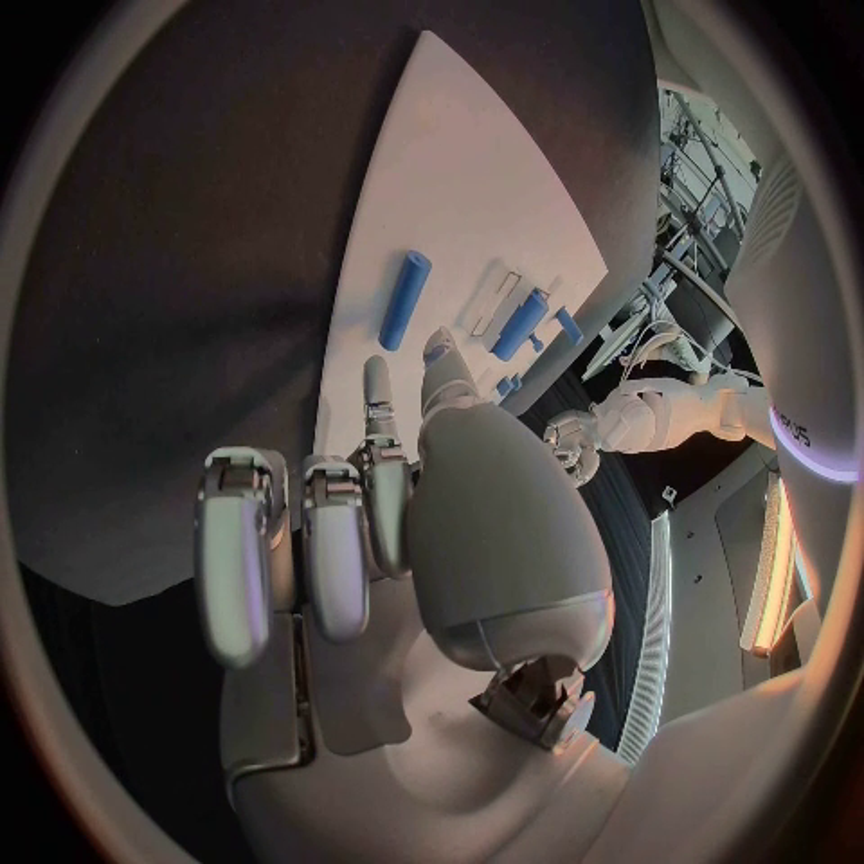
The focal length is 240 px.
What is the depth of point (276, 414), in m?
0.150
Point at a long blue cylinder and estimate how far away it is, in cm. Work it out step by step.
Pixel: (405, 299)
Edge pixels: (384, 346), (421, 254)
Size in the image = √((421 − 384)² + (346 − 254)²) = 99 px
True size ≈ 4.8 cm
Depth = focal length × true size ÷ size in the image = 240 × 4.8 ÷ 99 = 11.6 cm
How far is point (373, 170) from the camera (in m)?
0.076
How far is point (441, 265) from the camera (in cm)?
13.6
